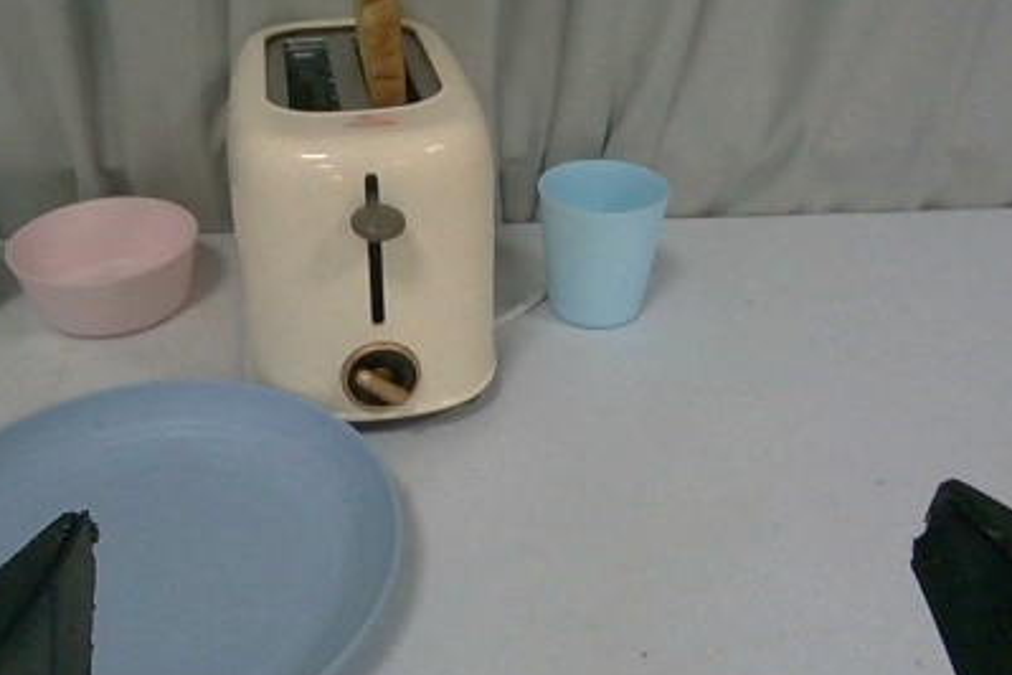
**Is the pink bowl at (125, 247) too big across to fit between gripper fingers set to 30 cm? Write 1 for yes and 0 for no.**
0

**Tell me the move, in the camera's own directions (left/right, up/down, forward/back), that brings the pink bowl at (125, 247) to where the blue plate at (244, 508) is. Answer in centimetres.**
10.9 cm right; 13.3 cm down; 20.5 cm back

